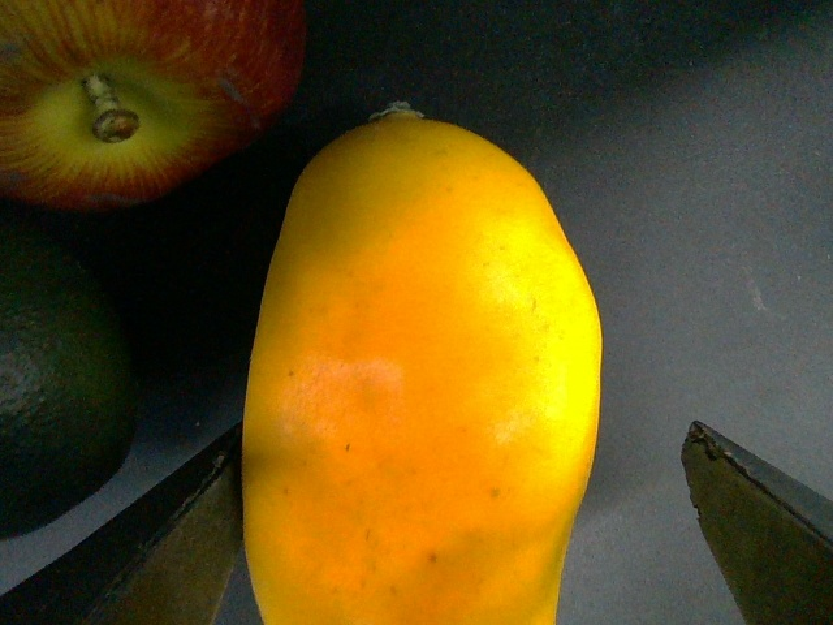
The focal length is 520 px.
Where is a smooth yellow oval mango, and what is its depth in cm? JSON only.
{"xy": [418, 391], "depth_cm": 7.4}
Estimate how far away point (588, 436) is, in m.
0.08
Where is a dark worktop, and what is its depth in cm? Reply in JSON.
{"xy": [730, 195], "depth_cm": 13.7}
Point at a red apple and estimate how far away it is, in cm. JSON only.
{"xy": [142, 91], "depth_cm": 8.1}
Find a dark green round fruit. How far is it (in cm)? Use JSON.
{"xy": [52, 378], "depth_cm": 8.7}
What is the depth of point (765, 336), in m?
0.14
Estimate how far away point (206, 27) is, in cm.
7.5
